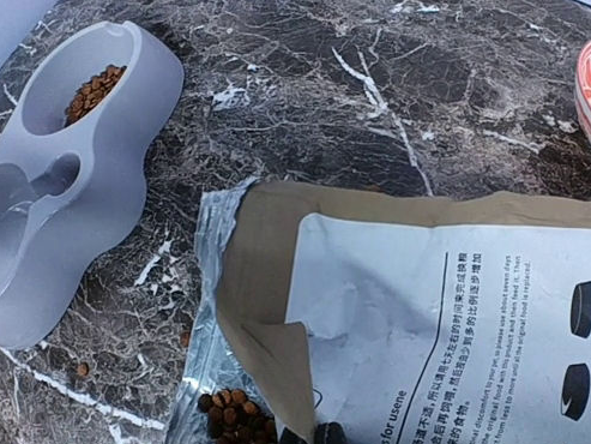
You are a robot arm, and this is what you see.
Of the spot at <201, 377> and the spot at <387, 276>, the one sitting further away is the spot at <201, 377>.
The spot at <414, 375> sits 12.0 centimeters from the camera.
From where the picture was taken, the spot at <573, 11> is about 29.2 centimeters away.
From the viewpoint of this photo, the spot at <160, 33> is 37.6 centimeters away.
